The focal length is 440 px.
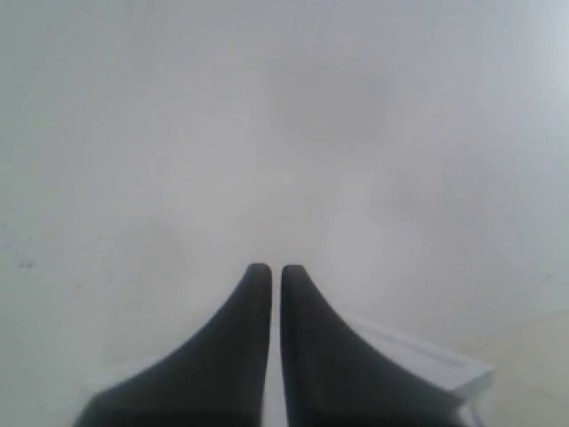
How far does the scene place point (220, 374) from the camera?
0.063 metres

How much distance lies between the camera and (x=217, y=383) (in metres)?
0.060

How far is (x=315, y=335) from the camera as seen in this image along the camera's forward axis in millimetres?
79

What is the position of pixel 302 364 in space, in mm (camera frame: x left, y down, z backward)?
(-3, 26, -68)

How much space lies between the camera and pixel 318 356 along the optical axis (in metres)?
0.071

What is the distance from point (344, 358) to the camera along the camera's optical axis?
7.1cm

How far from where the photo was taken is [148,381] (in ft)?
0.198

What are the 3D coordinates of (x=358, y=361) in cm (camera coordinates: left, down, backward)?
(-1.2, 2.7, -7.0)

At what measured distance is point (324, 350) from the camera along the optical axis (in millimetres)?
73

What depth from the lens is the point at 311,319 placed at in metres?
0.086

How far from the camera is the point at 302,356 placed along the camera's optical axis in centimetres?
7.1

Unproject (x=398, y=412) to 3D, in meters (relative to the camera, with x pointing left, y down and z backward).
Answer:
(-0.014, 0.026, -0.052)
